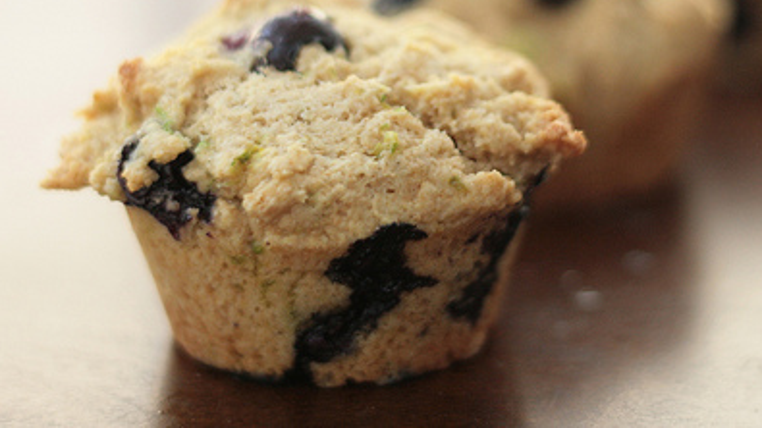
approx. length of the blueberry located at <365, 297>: 2.8 cm
